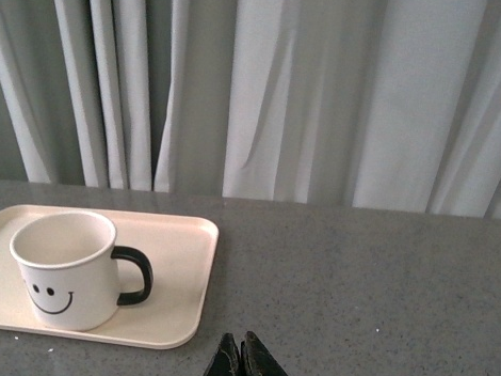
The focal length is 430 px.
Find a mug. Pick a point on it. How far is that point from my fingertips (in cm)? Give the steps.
Where the fingertips would meet: at (238, 345), depth ≈ 10.0 cm
Mug: at (66, 252), depth ≈ 44.0 cm
Ahead = object depth − fingertip depth = 44.0 − 10.0 = 34.0 cm
Right of the fingertips ≈ -15.1 cm
Down from the fingertips ≈ -1.9 cm
Total distance = √(ahead² + right² + down²) = √(34.0² + (-15.1)² + (-1.9)²) = 37.3 cm
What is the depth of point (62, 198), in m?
0.632
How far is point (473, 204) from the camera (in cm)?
57.0
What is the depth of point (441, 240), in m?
0.543
